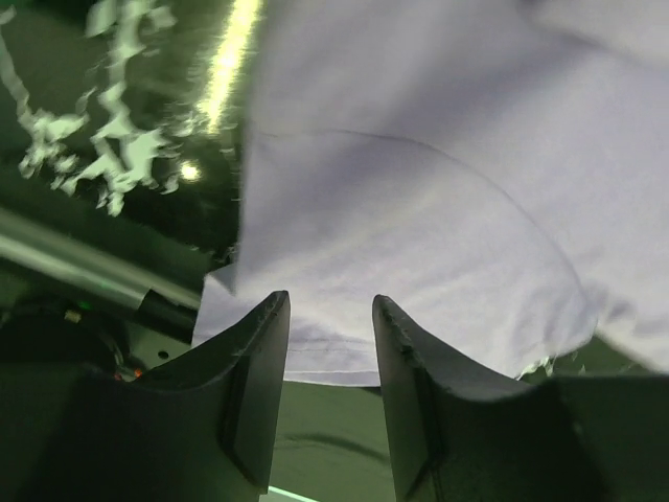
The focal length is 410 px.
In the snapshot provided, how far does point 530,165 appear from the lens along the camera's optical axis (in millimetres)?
186

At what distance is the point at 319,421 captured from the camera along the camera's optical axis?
0.268m

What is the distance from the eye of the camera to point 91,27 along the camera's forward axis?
16.1 centimetres

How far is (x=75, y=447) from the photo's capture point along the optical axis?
0.035 metres

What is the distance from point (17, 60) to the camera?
0.547ft

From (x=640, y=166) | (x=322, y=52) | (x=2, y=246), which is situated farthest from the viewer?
(x=2, y=246)

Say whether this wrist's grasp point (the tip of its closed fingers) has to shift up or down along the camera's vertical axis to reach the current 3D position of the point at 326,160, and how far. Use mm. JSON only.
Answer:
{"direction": "up", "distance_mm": 62}

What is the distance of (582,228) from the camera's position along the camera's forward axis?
0.201 meters

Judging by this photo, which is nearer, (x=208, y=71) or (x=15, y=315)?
(x=208, y=71)

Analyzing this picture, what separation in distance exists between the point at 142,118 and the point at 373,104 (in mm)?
101

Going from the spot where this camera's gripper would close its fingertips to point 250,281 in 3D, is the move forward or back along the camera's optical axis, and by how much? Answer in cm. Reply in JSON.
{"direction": "forward", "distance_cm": 5.9}

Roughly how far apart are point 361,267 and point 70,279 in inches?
6.16

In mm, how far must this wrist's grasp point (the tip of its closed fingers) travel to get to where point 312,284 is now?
69

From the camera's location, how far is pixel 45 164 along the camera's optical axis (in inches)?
7.41

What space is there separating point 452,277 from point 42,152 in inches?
8.16

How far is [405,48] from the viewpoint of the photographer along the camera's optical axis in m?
0.163

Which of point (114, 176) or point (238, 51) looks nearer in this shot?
point (238, 51)

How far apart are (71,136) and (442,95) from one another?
16.5 centimetres

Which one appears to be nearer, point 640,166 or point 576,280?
point 640,166

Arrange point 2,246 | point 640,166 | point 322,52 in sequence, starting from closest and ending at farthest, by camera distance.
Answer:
point 322,52 < point 640,166 < point 2,246

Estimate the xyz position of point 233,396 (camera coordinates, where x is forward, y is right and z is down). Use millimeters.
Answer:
(74, -19, 26)

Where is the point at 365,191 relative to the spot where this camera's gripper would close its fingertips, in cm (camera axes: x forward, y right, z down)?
(4.4, 1.6, -4.9)

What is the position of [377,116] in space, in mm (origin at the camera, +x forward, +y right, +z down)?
(176, 18, -60)

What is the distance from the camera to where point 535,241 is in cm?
20.4

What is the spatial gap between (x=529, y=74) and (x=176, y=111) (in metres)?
0.150

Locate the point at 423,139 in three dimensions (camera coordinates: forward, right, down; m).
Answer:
(0.181, 0.039, -0.051)
